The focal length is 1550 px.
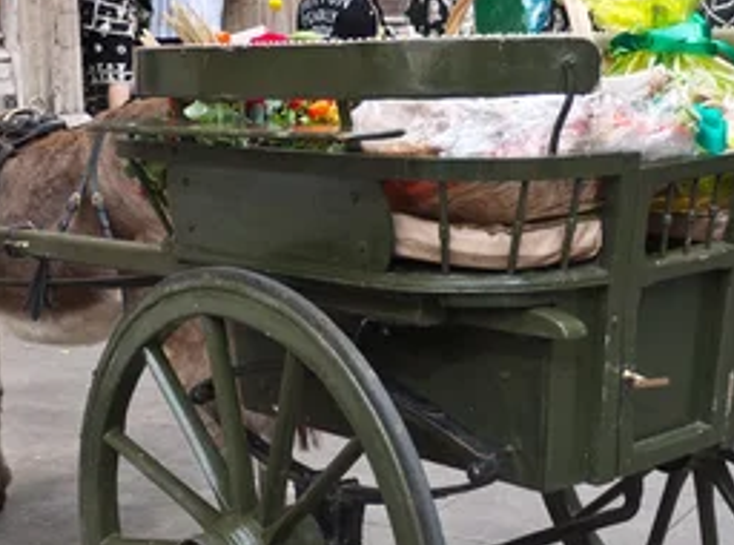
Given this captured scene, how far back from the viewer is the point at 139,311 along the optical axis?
10.4 ft

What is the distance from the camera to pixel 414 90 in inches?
107

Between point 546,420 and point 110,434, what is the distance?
97cm

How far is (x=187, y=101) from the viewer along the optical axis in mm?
3373

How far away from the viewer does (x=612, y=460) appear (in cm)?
296

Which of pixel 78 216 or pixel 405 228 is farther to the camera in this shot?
pixel 78 216

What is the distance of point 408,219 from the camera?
2.86 meters

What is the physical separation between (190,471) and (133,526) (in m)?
0.56

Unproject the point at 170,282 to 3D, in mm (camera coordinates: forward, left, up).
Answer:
(3087, 392, -20)

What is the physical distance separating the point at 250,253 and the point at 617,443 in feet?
2.63

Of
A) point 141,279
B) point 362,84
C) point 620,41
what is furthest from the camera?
point 141,279

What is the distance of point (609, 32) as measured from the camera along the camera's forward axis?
3.30m

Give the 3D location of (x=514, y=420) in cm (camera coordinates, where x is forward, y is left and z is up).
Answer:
(294, -28, -28)

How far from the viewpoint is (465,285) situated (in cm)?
273

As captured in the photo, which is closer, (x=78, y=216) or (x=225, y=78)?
(x=225, y=78)

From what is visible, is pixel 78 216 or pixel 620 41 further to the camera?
pixel 78 216

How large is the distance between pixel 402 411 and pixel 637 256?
22.2 inches

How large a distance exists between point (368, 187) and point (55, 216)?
6.38ft

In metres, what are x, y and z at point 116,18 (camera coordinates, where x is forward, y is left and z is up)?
(10.42, 1.70, 1.72)

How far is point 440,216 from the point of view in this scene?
2750 millimetres

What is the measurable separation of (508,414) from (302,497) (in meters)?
0.43

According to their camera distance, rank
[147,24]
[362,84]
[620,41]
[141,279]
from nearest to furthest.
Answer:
[362,84] < [620,41] < [141,279] < [147,24]

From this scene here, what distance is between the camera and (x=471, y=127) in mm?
2873
